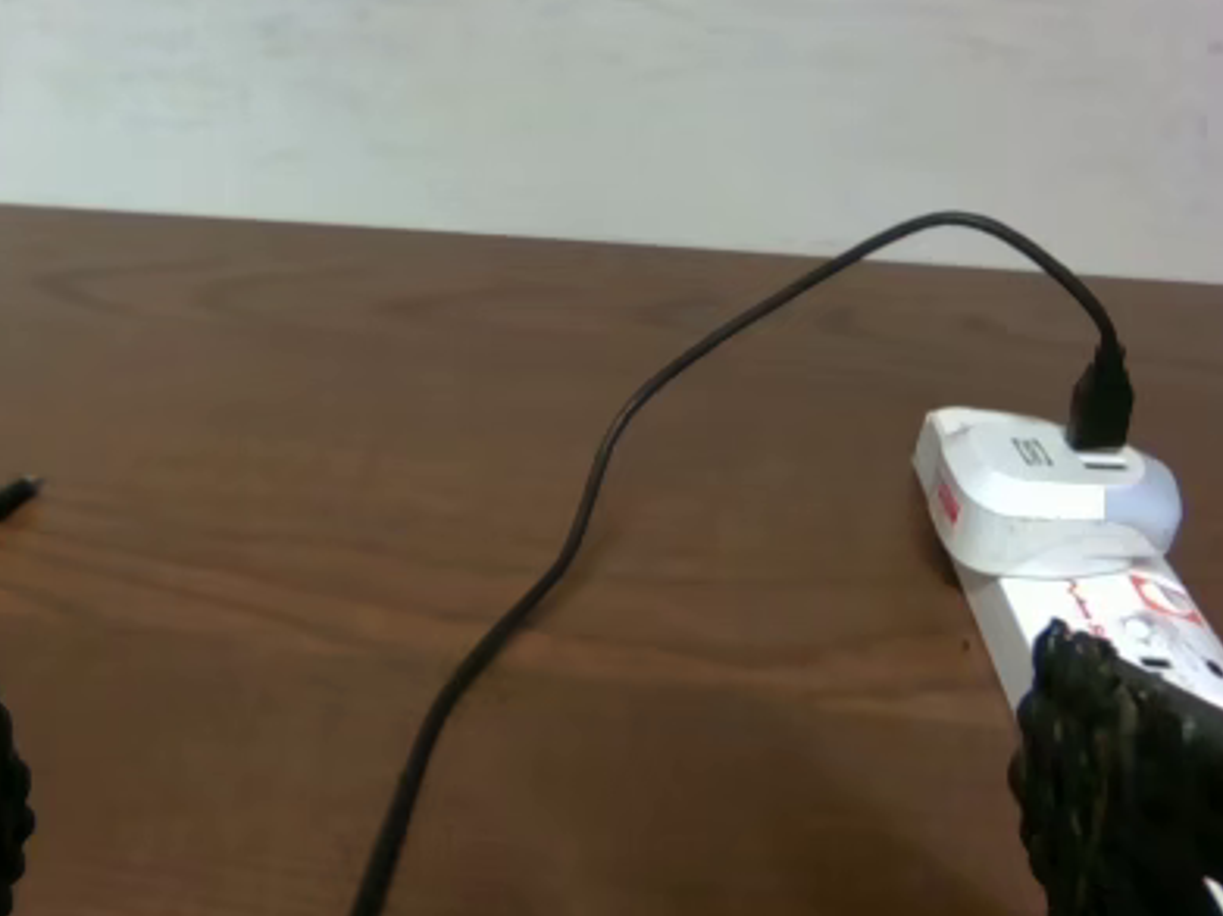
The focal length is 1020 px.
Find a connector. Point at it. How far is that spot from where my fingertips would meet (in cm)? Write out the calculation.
Where the fingertips would meet: pixel (495, 765), depth ≈ 9.5 cm
Connector: pixel (1102, 398), depth ≈ 31.9 cm
Forward = object depth − fingertip depth = 31.9 − 9.5 = 22.4 cm
Right of the fingertips ≈ 19.2 cm
Down from the fingertips ≈ -3.3 cm
Straight-line distance = √(forward² + right² + down²) = √(22.4² + 19.2² + (-3.3)²) = 29.7 cm
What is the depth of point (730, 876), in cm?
26.2
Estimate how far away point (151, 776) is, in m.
0.288
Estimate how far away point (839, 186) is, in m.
0.588
